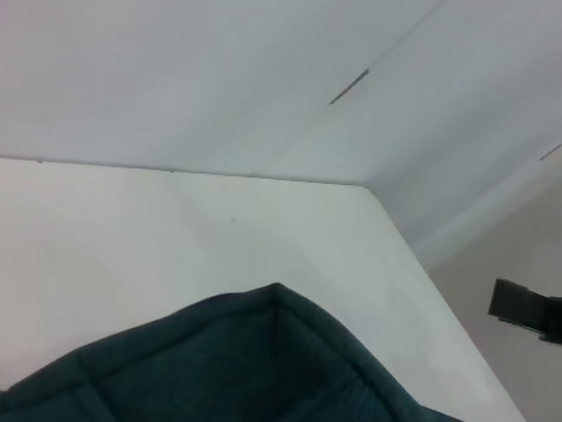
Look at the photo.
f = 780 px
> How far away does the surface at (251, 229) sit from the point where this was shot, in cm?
approx. 65.2 cm
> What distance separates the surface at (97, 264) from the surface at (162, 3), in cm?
approx. 16.2 cm
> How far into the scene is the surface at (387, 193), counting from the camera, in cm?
approx. 98.6 cm
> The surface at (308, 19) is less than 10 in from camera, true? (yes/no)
no
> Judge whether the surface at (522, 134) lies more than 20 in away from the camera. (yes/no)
yes
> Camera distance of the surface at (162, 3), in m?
approx. 0.431 m
